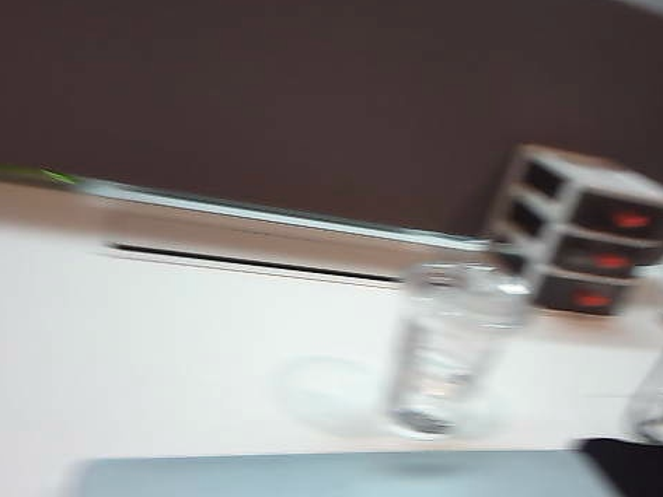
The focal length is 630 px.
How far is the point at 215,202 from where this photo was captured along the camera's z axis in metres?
0.74

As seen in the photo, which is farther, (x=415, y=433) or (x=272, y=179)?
(x=272, y=179)

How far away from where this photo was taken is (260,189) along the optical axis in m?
0.75

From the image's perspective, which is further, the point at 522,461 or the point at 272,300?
the point at 272,300

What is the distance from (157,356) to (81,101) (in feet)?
1.07

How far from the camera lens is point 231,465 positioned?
0.34 metres

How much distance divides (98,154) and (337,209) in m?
0.27

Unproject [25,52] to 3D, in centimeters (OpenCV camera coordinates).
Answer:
(-28.4, -18.3, 63.5)

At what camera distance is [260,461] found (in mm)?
347

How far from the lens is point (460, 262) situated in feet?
2.63

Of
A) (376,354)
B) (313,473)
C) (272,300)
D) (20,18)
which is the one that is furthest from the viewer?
(20,18)

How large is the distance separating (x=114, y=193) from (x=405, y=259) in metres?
0.34

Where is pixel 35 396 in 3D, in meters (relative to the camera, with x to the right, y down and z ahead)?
(-0.173, 0.088, 0.390)

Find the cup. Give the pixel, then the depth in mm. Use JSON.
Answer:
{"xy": [450, 347], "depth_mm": 403}

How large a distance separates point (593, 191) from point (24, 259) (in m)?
0.54

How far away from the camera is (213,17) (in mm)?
654

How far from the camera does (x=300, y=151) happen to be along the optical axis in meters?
0.73

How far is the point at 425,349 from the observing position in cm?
40.9
